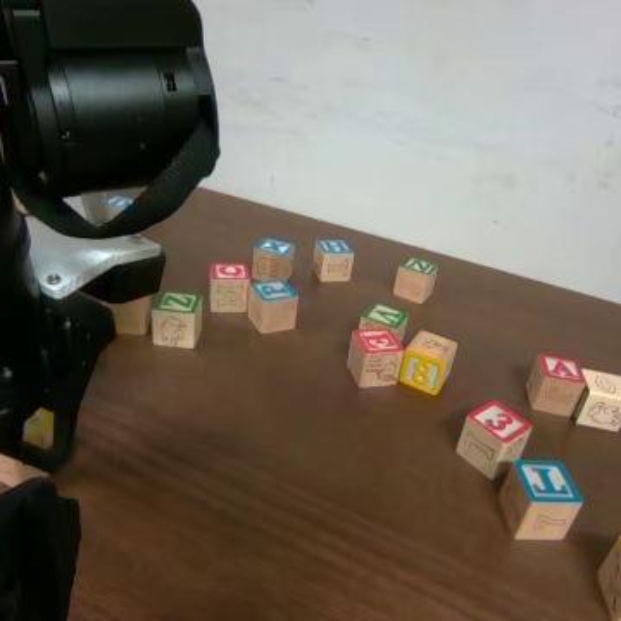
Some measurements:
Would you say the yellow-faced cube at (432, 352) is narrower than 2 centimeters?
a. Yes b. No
b
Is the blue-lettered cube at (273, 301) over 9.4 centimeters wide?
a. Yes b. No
b
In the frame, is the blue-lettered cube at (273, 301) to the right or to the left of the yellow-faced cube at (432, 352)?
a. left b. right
a
